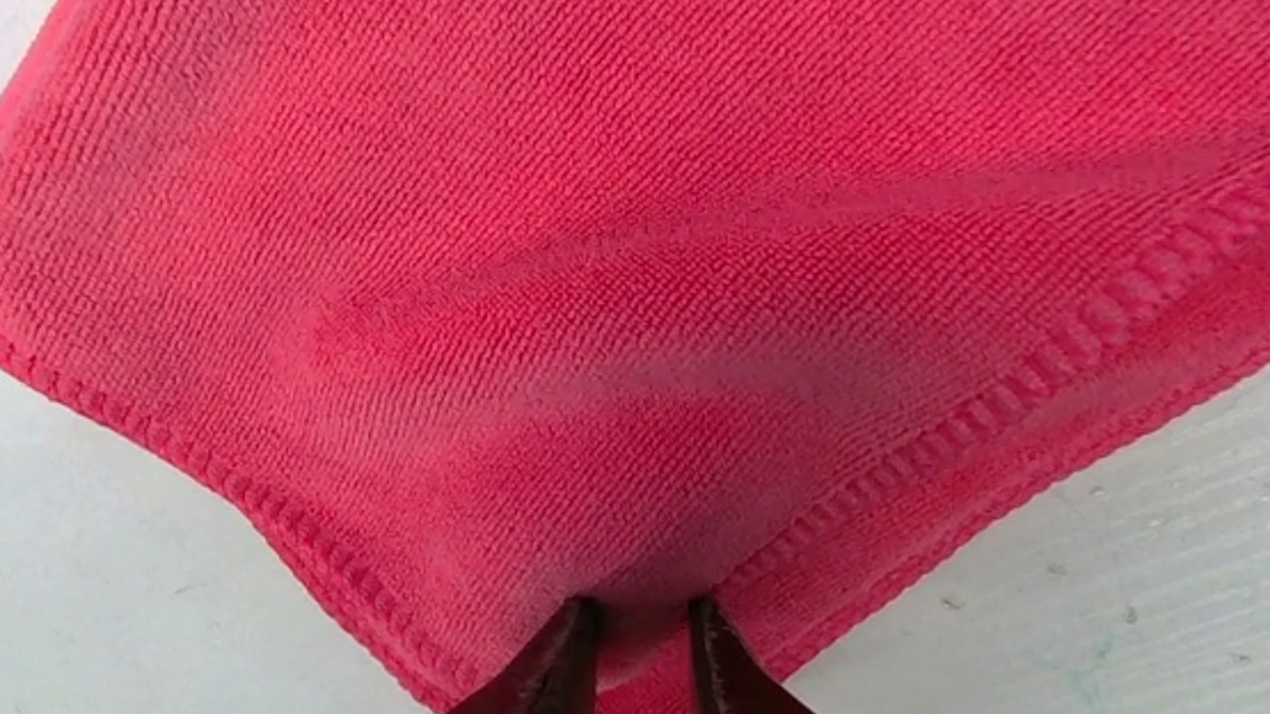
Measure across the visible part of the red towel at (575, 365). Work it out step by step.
Real size: about 18.7 cm
Opposite edges: (3, 365), (1257, 365)
Size in pixels = 1257 - 3 = 1254 px
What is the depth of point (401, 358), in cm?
13.2
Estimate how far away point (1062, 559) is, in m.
0.149
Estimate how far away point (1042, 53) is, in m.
0.105
